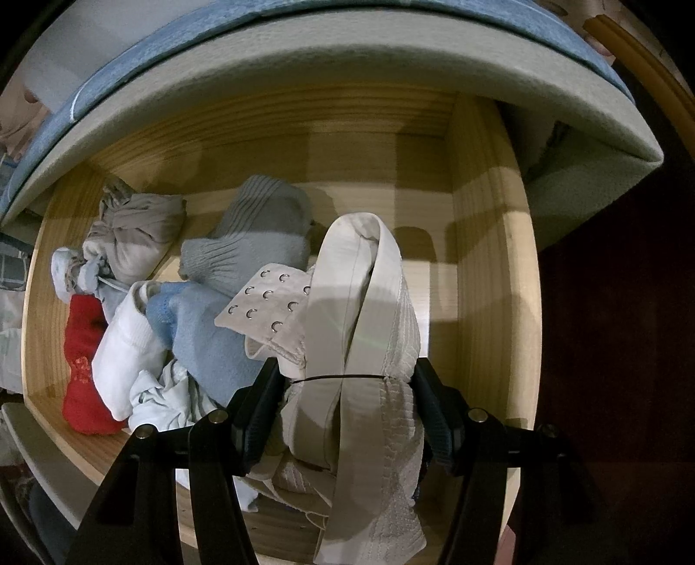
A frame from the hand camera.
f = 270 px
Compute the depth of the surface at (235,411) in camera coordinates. 7.8 cm or so.
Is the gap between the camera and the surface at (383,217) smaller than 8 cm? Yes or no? no
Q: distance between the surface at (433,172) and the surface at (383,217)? 5.5 cm
